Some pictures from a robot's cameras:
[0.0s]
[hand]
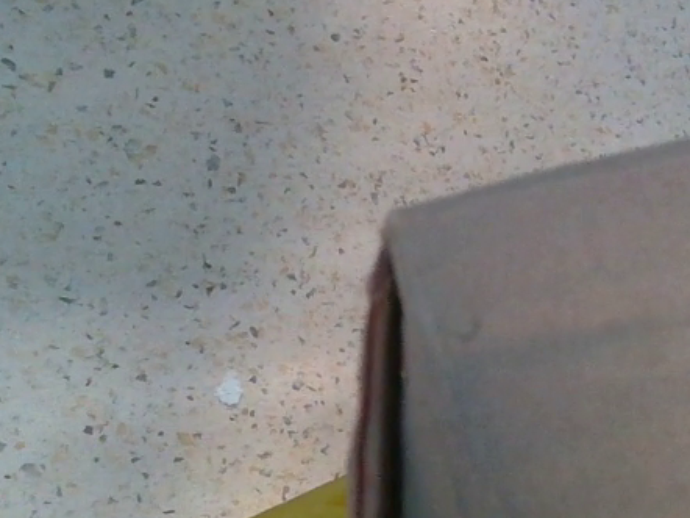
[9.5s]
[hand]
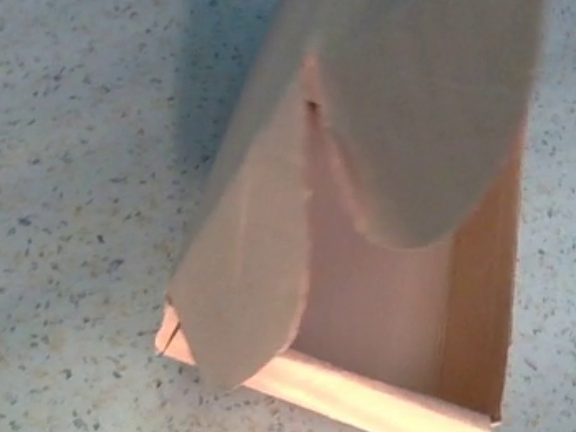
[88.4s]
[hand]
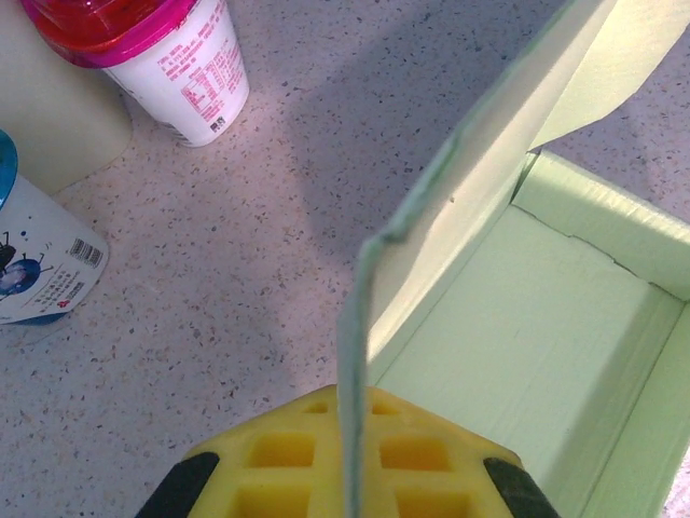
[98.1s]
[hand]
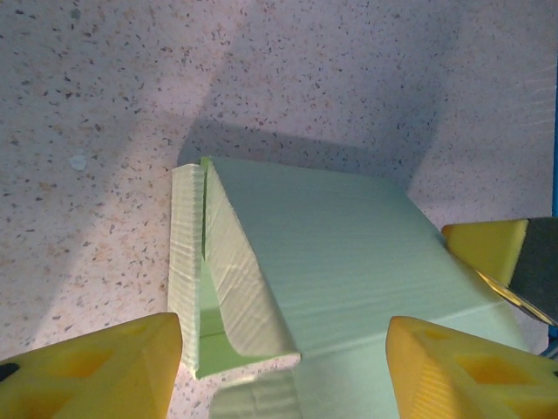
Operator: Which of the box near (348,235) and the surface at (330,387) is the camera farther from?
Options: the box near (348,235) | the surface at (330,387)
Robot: the box near (348,235)
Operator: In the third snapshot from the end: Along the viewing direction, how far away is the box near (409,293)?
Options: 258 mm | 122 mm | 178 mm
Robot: 258 mm
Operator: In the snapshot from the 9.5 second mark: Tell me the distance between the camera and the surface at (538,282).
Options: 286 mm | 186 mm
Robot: 286 mm
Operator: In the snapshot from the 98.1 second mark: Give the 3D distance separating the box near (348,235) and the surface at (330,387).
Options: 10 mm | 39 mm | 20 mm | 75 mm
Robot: 75 mm
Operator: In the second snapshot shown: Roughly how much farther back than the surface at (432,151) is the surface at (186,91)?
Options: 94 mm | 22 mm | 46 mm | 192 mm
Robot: 192 mm
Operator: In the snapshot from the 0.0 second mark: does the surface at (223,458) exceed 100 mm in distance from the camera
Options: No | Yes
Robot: Yes
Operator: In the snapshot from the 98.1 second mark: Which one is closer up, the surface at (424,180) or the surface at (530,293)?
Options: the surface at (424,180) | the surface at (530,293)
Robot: the surface at (530,293)
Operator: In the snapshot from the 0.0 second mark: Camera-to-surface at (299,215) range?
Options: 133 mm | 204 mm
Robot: 204 mm
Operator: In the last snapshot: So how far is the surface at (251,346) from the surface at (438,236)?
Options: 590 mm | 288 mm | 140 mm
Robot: 140 mm
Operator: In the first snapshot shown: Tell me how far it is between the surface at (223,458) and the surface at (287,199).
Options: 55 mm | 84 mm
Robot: 84 mm
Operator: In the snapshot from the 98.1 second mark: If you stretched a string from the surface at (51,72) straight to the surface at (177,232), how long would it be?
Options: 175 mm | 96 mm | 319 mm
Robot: 96 mm
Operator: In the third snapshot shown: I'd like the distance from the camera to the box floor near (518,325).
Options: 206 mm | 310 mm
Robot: 206 mm
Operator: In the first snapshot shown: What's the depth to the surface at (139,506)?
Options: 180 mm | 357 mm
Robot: 180 mm
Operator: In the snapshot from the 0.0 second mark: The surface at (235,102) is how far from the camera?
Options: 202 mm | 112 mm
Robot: 202 mm
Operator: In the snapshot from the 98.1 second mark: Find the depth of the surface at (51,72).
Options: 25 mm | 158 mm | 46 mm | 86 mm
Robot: 158 mm
